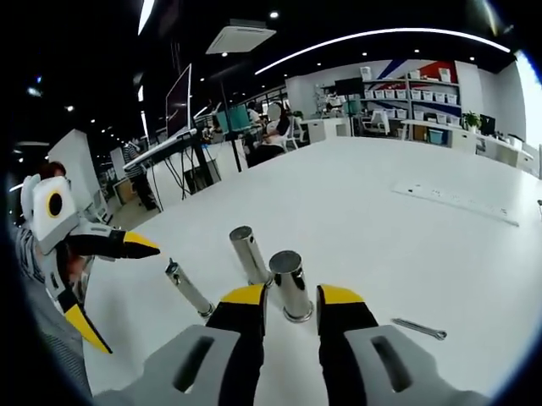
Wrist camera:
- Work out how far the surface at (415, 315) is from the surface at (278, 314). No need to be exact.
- Around 12 centimetres, point to point.
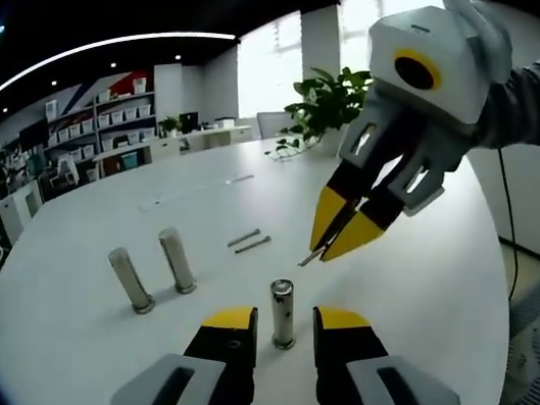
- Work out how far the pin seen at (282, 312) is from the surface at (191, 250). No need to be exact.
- Around 18 centimetres, point to point.
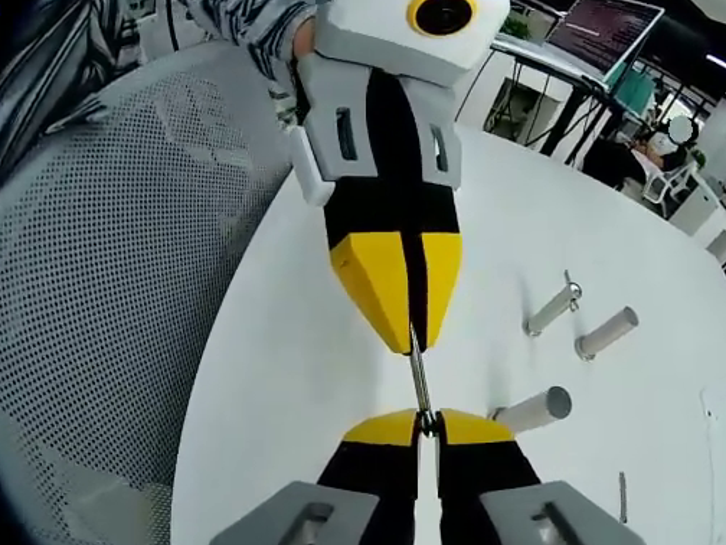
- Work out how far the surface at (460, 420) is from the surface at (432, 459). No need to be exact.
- Around 9 centimetres, point to point.
